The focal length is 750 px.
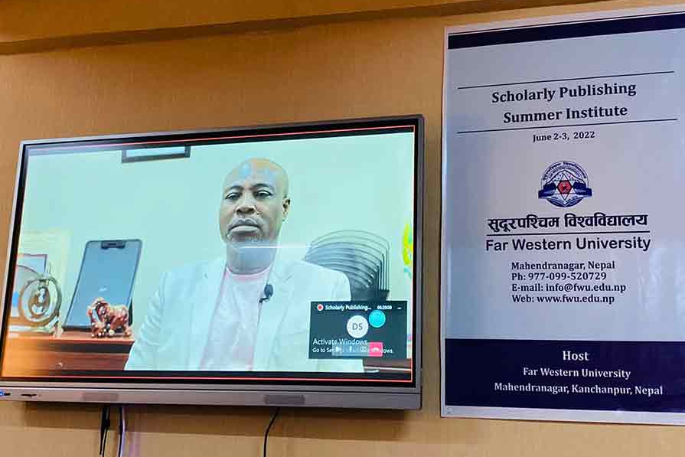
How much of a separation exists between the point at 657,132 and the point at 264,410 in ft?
4.22

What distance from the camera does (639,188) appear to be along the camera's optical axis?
1934mm

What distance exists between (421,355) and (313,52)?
0.98 meters

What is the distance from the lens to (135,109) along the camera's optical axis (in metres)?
2.38

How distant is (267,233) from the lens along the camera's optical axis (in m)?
2.08

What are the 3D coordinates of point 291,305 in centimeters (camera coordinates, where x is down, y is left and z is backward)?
(21, 14, -202)

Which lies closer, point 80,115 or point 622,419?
point 622,419

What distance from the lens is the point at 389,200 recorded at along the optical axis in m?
2.01

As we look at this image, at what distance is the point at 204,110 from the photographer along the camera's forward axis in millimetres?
2328

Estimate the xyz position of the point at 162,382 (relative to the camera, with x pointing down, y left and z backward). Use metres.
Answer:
(0.42, 0.49, -2.05)

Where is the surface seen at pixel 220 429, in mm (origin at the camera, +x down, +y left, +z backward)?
(556, 336, -2087)

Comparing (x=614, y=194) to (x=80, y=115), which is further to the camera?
(x=80, y=115)

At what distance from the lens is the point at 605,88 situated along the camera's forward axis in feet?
6.62

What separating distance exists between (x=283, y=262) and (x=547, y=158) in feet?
2.52

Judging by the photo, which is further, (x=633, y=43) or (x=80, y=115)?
(x=80, y=115)

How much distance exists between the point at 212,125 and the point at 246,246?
1.47 feet

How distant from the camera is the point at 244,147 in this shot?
2.16 meters

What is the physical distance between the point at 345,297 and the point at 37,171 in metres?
1.05

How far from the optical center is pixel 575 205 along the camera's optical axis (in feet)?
6.45

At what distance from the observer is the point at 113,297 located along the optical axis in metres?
2.15

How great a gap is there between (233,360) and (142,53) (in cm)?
107
